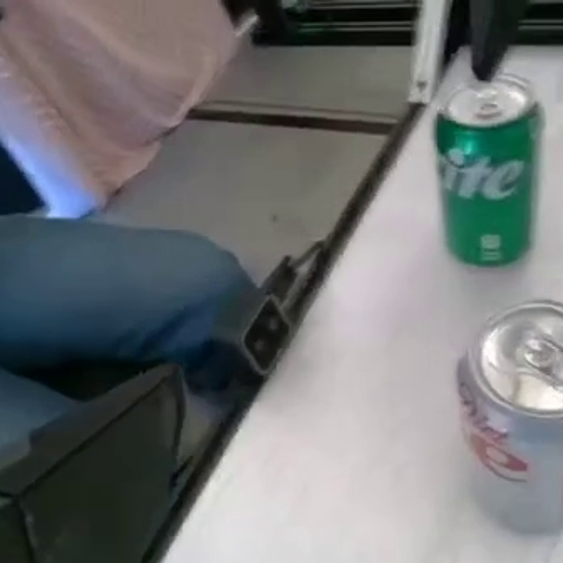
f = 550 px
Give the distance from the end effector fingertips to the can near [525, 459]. 5.3 inches
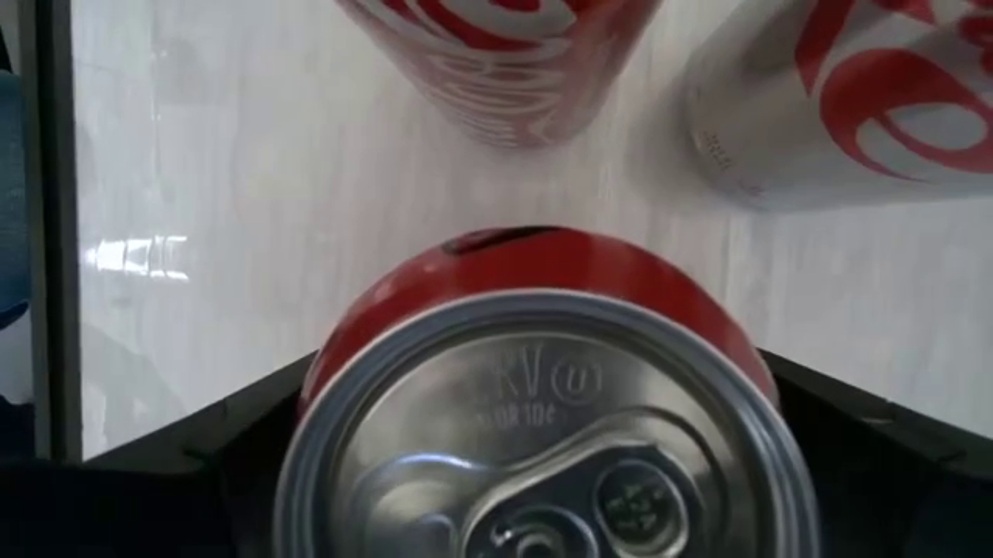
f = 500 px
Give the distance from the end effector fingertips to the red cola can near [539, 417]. 1.8 inches
